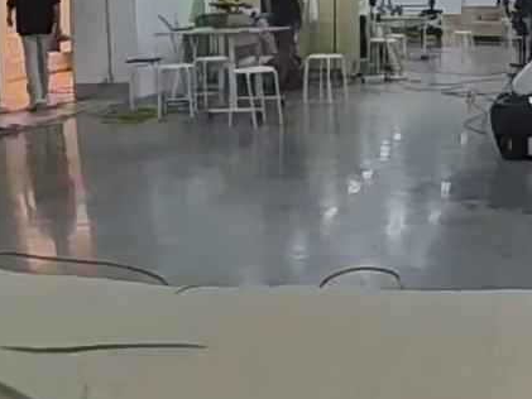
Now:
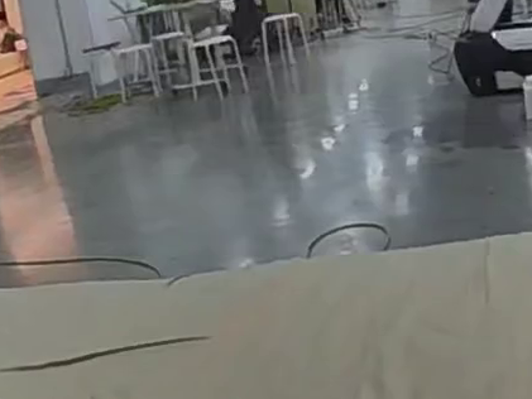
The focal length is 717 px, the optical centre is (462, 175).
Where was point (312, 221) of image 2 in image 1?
[328, 258]
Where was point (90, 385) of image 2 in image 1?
[85, 375]
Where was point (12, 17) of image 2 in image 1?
[61, 17]
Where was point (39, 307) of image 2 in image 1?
[46, 294]
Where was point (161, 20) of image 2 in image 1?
[206, 43]
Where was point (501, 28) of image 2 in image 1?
out of view
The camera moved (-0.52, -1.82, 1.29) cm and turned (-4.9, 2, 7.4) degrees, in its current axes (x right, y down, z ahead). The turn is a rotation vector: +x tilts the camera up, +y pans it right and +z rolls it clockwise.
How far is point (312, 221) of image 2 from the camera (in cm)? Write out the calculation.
In image 1: (328, 258)
Lens distortion: small
Without the rotation = (328, 258) rotated by (4.9, -2, -7.4) degrees = (311, 215)
Shift in y = 215 − 221 = -6 px, too small to triangulate
Estimated depth ≈ 256.3 cm
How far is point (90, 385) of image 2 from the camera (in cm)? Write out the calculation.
In image 1: (85, 375)
Lens distortion: too large to triangulate
Estimated depth ≈ 71.2 cm
